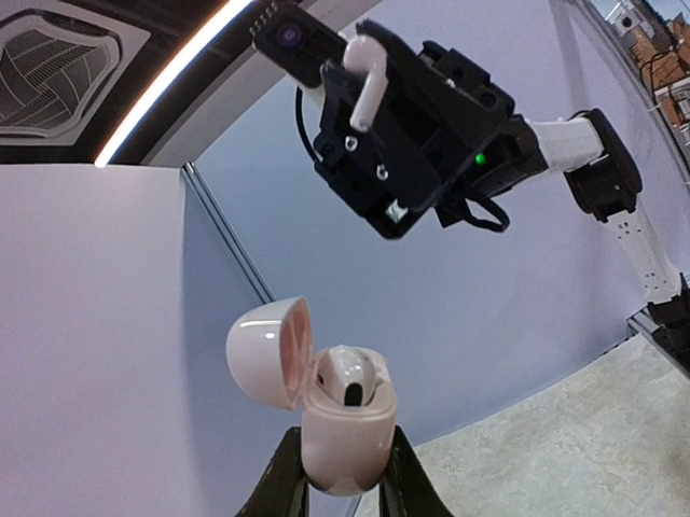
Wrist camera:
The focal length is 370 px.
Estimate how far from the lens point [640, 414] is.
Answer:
41.7 centimeters
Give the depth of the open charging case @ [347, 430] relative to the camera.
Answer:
6.6 centimeters
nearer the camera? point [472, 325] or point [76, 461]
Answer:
point [76, 461]
